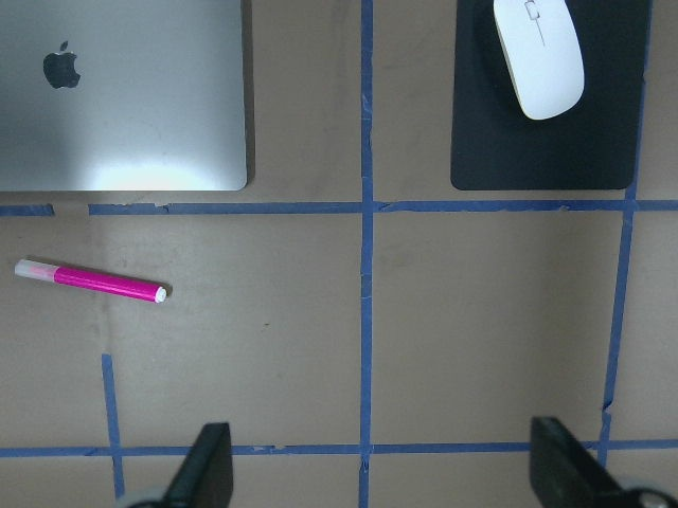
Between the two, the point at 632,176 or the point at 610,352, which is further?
the point at 610,352

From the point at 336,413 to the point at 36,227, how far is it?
326 mm

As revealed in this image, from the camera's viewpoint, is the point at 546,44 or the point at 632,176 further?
the point at 632,176

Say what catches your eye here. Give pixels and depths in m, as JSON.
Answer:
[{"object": "pen", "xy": [91, 282], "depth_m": 0.441}]

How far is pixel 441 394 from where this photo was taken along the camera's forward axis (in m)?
0.477

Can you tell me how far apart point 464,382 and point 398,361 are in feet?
0.222

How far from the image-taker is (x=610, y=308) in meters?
0.463

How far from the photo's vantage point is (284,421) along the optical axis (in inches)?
18.91

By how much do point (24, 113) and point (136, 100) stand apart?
9.6 centimetres

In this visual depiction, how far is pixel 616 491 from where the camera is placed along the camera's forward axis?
0.110 m

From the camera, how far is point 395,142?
0.432 m

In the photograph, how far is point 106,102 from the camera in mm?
416

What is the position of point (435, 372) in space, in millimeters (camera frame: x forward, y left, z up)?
(473, -91, -113)

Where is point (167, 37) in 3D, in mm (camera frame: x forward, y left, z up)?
(409, 144, 180)

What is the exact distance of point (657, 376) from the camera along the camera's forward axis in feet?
1.564

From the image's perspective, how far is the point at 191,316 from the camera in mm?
460

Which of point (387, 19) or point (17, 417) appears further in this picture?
point (17, 417)

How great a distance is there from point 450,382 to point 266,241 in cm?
22.2
